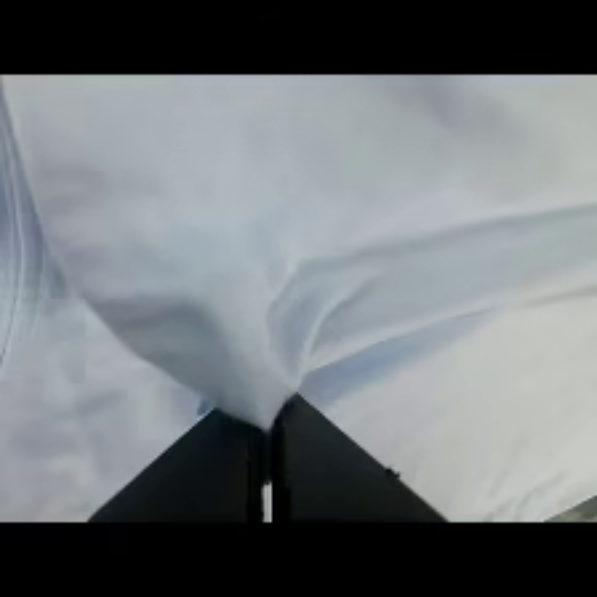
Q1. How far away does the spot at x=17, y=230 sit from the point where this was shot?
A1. 16.7 cm.

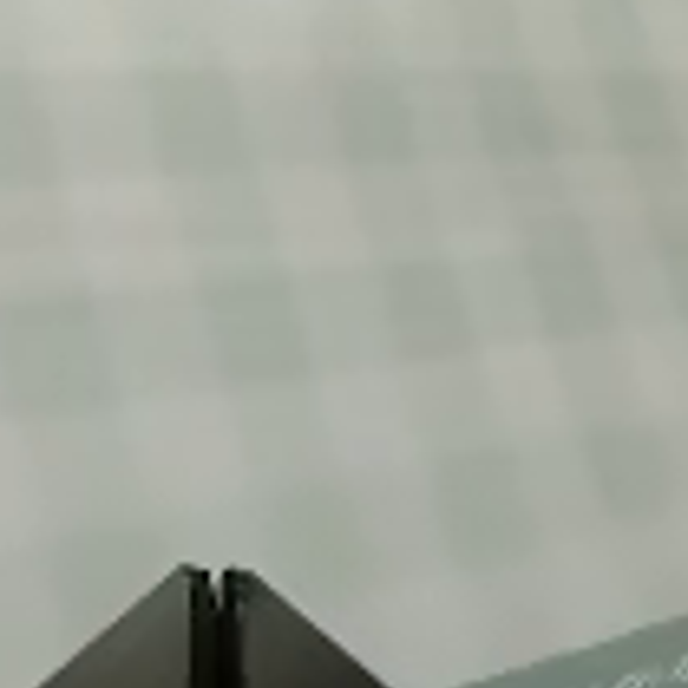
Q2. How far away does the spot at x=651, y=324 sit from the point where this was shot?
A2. 64.9 cm.

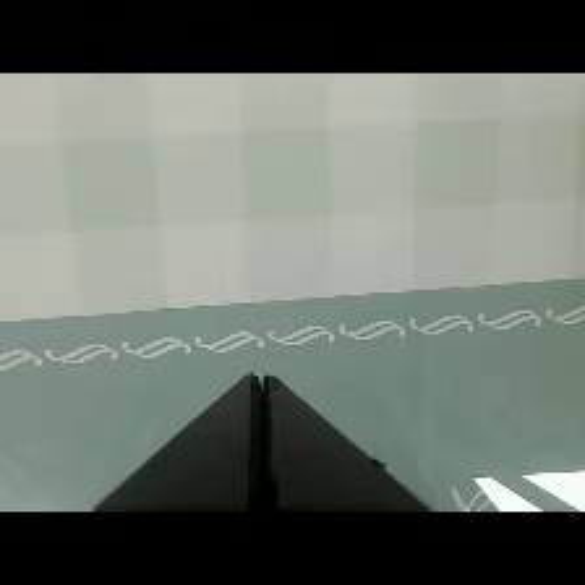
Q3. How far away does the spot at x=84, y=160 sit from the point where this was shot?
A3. 27.4 cm.

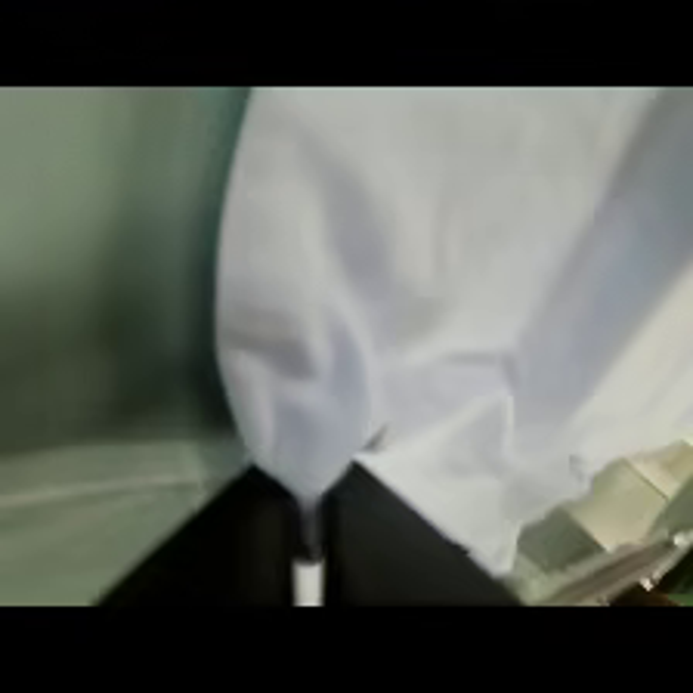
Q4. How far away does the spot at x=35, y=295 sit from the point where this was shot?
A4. 11.3 cm.

